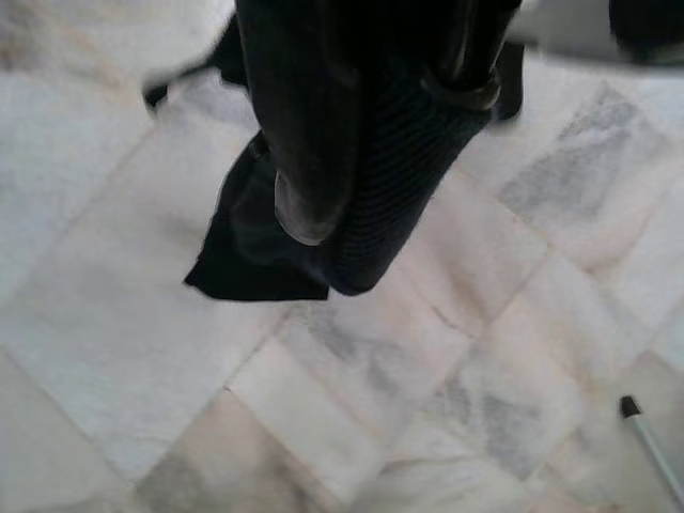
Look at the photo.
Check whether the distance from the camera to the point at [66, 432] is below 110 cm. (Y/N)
Y
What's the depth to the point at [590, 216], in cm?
70.4 cm
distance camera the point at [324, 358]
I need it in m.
0.694 m
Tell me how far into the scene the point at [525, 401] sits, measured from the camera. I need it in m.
0.747 m
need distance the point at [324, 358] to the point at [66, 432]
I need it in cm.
42.1 cm
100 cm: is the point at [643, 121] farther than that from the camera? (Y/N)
N
